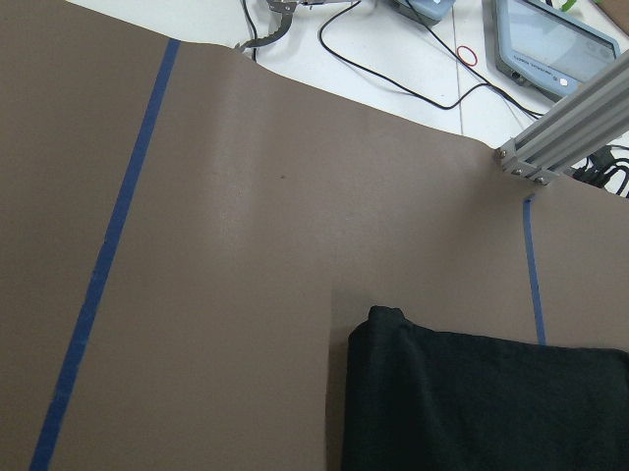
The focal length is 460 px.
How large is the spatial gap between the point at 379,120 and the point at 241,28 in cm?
26.4

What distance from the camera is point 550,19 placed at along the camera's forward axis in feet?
2.868

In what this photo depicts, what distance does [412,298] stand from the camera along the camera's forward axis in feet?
1.352

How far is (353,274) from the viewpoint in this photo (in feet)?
1.306

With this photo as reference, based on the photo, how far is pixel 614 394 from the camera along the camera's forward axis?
0.444 m

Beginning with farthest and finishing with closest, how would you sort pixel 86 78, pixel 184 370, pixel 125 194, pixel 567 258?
pixel 567 258 > pixel 86 78 > pixel 125 194 > pixel 184 370

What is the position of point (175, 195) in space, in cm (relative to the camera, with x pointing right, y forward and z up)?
(-11.1, 36.5, 3.4)

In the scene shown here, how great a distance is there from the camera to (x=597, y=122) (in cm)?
43.5

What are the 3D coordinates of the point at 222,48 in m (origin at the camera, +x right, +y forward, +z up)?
(-0.089, 0.439, 0.182)

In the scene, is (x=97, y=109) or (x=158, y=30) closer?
(x=97, y=109)

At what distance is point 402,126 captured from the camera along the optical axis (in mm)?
490

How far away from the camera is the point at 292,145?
16.82 inches

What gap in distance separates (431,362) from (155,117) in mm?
314

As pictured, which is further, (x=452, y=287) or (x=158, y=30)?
(x=158, y=30)

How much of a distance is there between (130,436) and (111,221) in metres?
0.151

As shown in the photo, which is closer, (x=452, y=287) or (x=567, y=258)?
(x=452, y=287)

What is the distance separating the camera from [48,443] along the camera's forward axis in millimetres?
273

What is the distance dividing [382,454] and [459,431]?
0.254 feet

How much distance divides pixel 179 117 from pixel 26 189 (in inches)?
5.22

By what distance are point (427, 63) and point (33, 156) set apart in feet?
1.929

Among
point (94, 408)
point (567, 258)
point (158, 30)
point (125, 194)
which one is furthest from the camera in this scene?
point (158, 30)

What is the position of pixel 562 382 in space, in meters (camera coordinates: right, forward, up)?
(0.234, 0.432, -0.137)

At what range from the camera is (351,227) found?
416 mm
